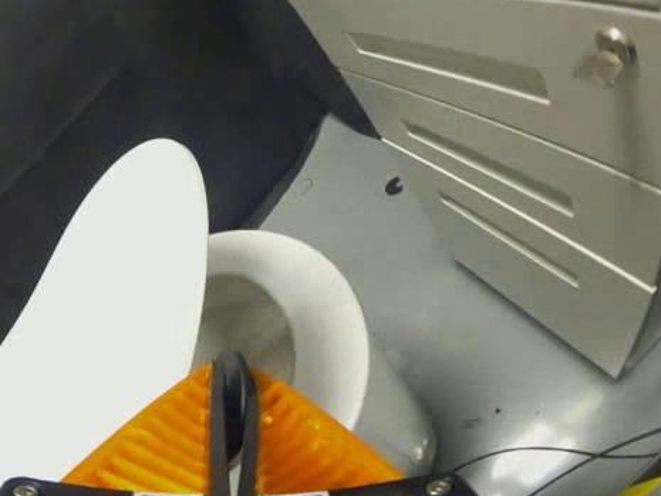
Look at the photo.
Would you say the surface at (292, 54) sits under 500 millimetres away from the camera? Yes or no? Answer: no
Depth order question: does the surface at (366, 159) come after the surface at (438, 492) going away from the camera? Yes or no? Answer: yes
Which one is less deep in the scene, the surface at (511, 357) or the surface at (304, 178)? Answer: surface at (511, 357)
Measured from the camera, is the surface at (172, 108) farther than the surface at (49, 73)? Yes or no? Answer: yes
